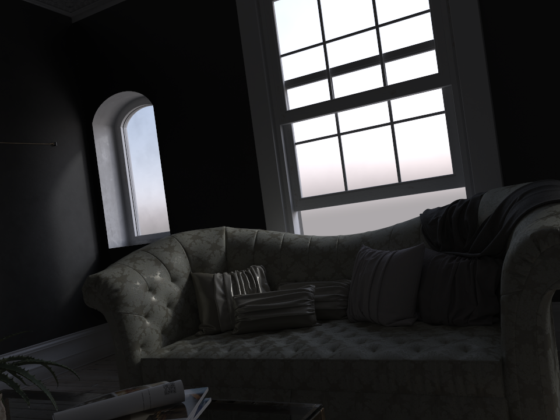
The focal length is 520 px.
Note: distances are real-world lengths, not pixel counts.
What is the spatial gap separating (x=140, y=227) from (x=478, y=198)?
3.72 metres

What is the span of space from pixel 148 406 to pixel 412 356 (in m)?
1.35

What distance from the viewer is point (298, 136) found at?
14.0 ft

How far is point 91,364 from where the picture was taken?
495 cm

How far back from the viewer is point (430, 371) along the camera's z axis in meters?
2.21

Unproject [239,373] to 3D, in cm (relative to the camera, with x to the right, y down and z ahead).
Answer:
(-21, 86, 268)

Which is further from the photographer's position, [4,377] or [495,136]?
[495,136]

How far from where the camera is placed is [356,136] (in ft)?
13.2

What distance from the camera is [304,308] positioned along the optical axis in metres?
3.11

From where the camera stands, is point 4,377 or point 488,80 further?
point 488,80

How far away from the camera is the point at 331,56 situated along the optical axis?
4050 millimetres

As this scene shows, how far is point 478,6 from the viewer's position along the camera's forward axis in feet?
11.5

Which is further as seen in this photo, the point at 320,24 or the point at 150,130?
the point at 150,130

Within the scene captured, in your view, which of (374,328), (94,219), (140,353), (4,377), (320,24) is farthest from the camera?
(94,219)

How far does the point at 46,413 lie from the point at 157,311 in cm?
154

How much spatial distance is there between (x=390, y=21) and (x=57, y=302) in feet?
12.4

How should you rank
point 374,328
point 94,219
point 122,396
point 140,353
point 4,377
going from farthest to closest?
point 94,219, point 140,353, point 374,328, point 122,396, point 4,377

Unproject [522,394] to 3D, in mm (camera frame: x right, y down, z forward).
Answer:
(969, 736, 2037)

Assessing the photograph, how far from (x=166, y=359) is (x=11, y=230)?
2418 millimetres

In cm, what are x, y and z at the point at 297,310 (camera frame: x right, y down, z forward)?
(11, 60, 310)

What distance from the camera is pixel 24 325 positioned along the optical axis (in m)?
4.49

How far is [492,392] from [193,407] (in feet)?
4.45

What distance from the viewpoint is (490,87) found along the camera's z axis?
3.60 m
